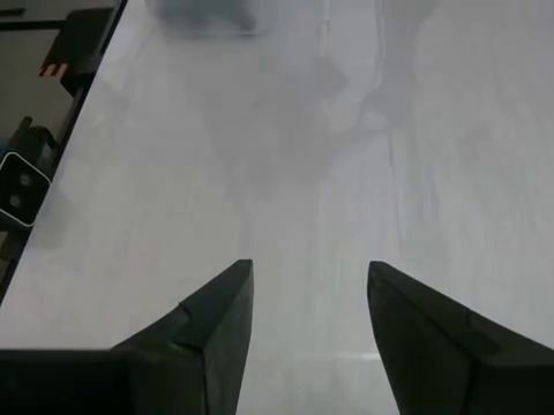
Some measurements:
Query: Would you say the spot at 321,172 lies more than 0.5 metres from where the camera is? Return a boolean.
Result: False
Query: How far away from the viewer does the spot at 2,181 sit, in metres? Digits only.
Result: 0.249
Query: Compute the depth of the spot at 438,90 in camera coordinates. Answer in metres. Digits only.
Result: 0.300
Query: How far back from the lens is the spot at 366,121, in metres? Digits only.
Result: 0.292
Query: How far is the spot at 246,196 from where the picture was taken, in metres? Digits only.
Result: 0.269
